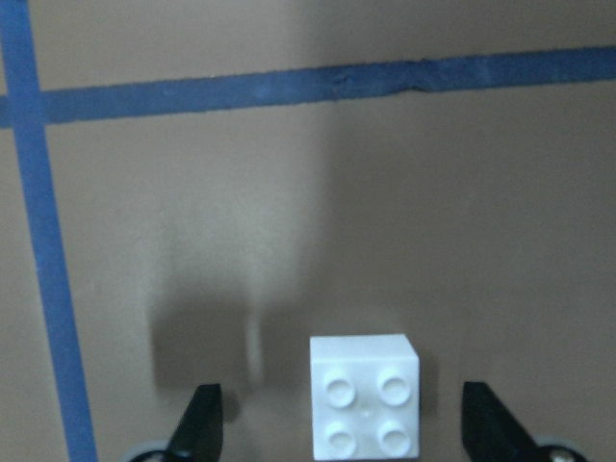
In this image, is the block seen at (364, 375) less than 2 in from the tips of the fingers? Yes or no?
Yes
